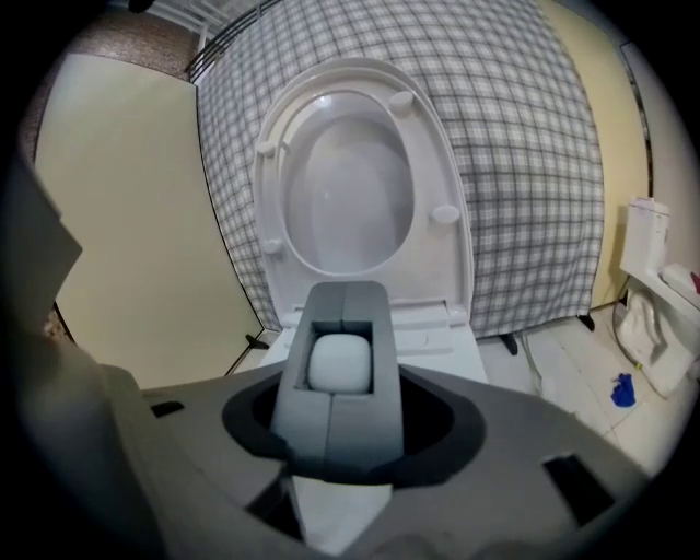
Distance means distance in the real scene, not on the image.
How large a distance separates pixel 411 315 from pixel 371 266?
4.72 inches

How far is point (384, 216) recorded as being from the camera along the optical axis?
28.8 centimetres

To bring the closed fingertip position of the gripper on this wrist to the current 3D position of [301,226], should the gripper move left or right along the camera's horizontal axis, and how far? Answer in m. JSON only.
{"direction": "left", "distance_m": 0.098}

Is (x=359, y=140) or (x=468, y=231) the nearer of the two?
(x=468, y=231)

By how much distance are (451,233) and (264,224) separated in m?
0.325

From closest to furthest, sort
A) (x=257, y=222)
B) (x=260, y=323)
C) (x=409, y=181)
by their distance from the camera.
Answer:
(x=409, y=181), (x=257, y=222), (x=260, y=323)

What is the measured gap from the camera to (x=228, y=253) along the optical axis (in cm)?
83.7

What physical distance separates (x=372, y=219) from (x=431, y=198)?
115mm

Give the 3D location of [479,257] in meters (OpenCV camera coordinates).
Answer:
(0.421, -0.072, 0.471)

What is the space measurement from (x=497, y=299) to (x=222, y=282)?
51.50 inches

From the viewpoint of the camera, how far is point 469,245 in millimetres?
215

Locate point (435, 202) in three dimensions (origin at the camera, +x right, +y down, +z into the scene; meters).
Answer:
(0.118, -0.108, 0.209)

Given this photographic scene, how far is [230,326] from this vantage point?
794mm

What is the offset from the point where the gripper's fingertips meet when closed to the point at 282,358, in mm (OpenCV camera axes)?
(-123, 93, 169)

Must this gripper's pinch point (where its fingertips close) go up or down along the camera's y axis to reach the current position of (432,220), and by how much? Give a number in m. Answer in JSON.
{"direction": "up", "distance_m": 0.137}

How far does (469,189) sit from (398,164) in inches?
12.11

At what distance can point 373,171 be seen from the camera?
0.882 feet

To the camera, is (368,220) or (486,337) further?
(486,337)

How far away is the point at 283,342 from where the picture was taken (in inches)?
11.97

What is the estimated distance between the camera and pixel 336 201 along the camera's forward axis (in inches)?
11.91

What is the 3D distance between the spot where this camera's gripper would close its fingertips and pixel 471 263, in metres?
0.233

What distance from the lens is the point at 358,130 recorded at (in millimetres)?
249

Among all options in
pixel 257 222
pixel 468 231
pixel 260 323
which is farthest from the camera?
pixel 260 323

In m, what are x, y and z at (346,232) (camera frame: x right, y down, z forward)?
(-0.013, -0.091, 0.315)

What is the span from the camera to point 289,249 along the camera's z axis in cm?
29.1

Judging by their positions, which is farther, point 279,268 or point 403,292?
point 279,268

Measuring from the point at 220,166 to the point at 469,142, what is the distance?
1.044 meters
